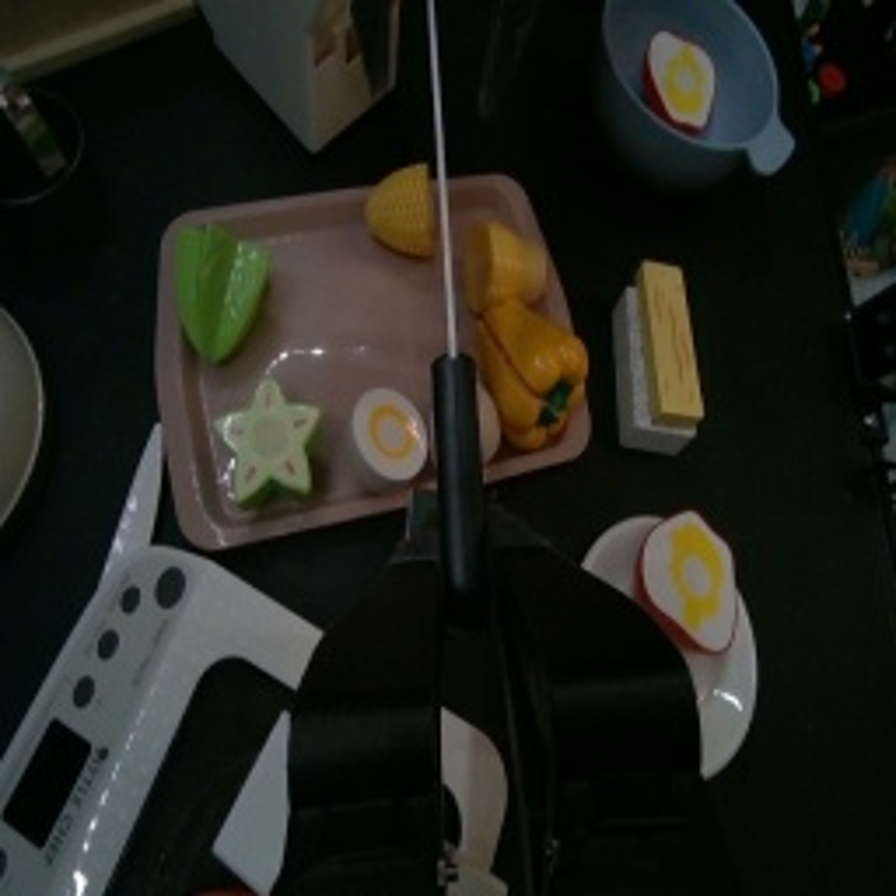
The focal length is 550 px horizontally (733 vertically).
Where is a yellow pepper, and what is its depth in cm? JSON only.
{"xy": [533, 369], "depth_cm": 24.4}
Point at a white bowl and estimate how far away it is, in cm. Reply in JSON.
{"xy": [19, 376], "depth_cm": 22.9}
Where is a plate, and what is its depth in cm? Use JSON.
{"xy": [344, 316], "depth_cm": 28.0}
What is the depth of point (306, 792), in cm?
7.2
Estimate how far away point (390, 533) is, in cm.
25.3
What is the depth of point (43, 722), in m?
0.206
